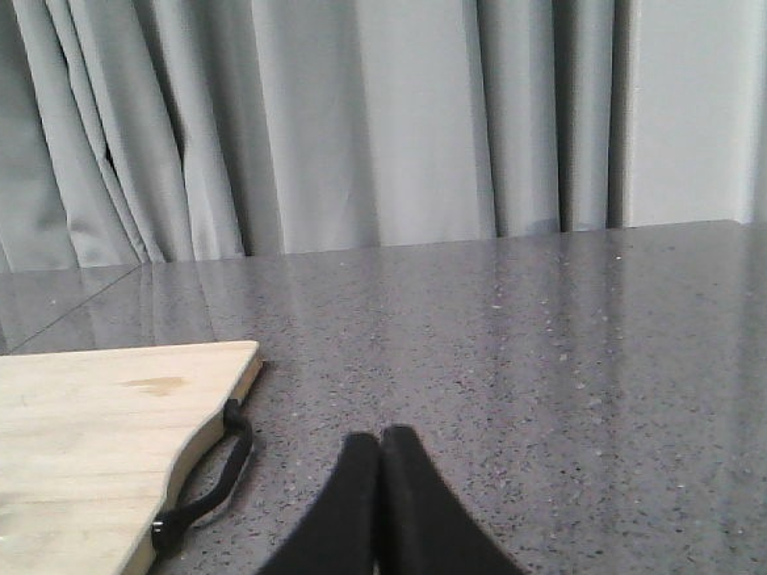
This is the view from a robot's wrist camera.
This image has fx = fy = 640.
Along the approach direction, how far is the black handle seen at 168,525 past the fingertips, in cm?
11.7 cm
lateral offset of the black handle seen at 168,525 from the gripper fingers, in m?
0.087 m to the left
